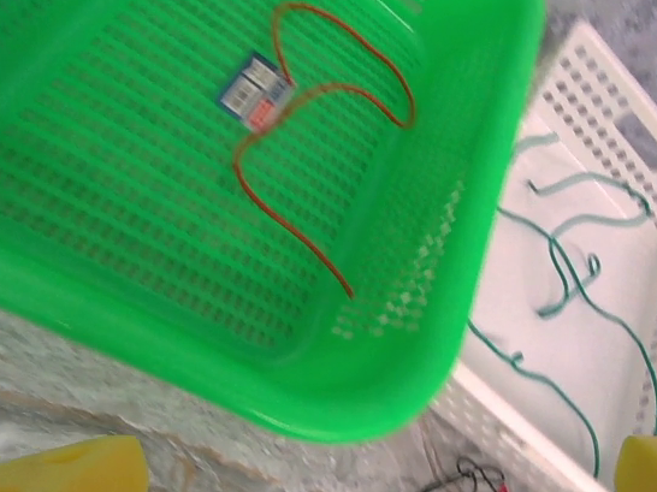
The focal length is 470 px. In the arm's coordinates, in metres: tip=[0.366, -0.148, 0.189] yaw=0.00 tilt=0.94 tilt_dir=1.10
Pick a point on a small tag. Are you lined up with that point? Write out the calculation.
Small tag: at (259, 93)
Spot straight below the gripper: (197, 461)
Gap right in the picture: about 0.007 m
Gap up in the picture: about 0.217 m
Picture right, in the arm's axes = (cos(yaw), sin(yaw)) = (cos(0.00), sin(0.00)) = (1.000, 0.000)
Picture up, in the arm's axes = (-sin(yaw), cos(yaw)) = (0.000, 1.000)
Move = gap right * picture right + gap up * picture up = 0.007 * (1.000, 0.000) + 0.217 * (0.000, 1.000) = (0.007, 0.217) m
New position = tip + move = (0.366, -0.148) + (0.007, 0.217) = (0.373, 0.069) m
Distance to move = sqrt(0.007^2 + 0.217^2) = 0.217 m
Lined up (within 0.02 m)? 0.217 >= 0.02, so no
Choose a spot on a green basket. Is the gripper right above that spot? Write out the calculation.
Green basket: at (128, 242)
Spot straight below the gripper: (197, 461)
Gap right in the picture: about -0.048 m
Gap up in the picture: about 0.103 m
Picture right, in the arm's axes = (cos(yaw), sin(yaw)) = (cos(0.00), sin(0.00)) = (1.000, 0.000)
Picture up, in the arm's axes = (-sin(yaw), cos(yaw)) = (0.000, 1.000)
Move = gap right * picture right + gap up * picture up = -0.048 * (1.000, 0.000) + 0.103 * (0.000, 1.000) = (-0.048, 0.103) m
New position = tip + move = (0.366, -0.148) + (-0.048, 0.103) = (0.318, -0.045) m
Distance to move = sqrt((-0.048)^2 + 0.103^2) = 0.114 m
Lined up (within 0.02 m)? 0.114 >= 0.02, so no
